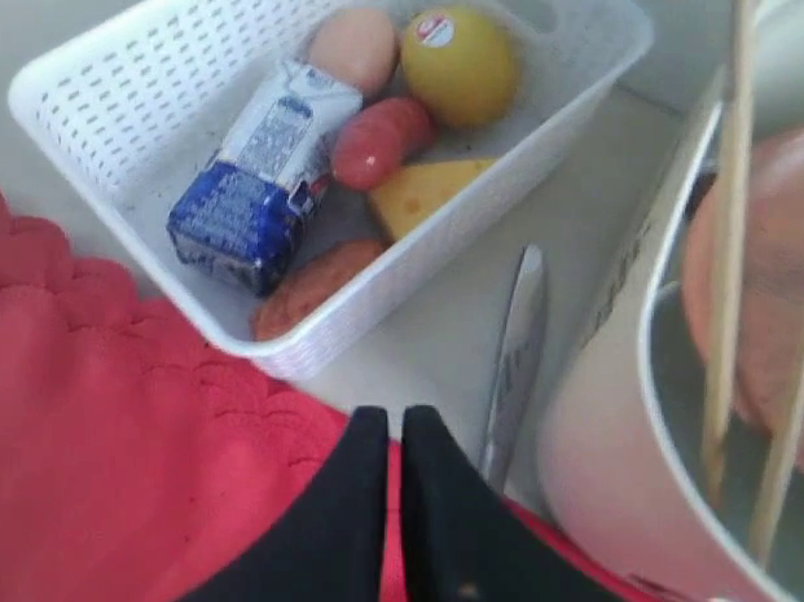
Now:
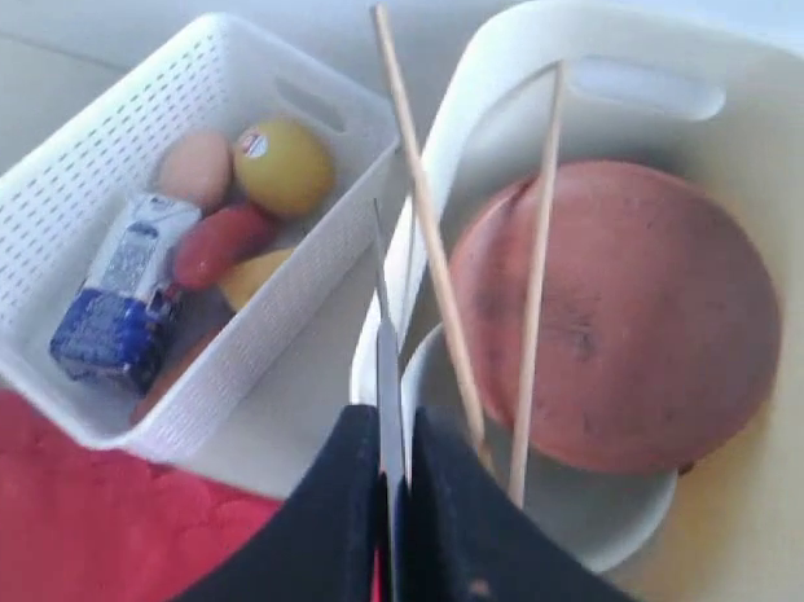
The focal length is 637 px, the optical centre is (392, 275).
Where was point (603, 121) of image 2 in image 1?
out of view
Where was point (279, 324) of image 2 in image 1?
[443, 248]
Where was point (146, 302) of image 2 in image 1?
[289, 192]
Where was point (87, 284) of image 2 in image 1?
[221, 156]
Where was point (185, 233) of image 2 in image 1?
[344, 120]
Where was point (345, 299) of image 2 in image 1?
[508, 235]
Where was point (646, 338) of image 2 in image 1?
out of view
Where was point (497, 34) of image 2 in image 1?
out of view
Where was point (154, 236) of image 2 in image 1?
[307, 116]
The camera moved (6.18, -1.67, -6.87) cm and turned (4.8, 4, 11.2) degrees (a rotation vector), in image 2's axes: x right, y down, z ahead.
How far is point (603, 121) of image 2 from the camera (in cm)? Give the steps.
In image 1: out of view, so can't triangulate
Depth ≈ 35.0 cm
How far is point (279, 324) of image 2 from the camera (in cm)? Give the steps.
In image 1: (443, 248)
Lens distortion: small
Without the rotation = (443, 248) rotated by (-4.8, -4, -11.2) degrees = (398, 296)
Shift in x = 398 - 279 = 119 px
Pixels from centre = 398 - 392 = 6 px
Depth = (focal length * move right - pixels from centre * move ahead) / shift = (637 * 6.18 - 6 * (-6.87)) / 119 = (3936.66 - (-41.22)) / 119 = 3977.88 / 119 = 33.4 cm
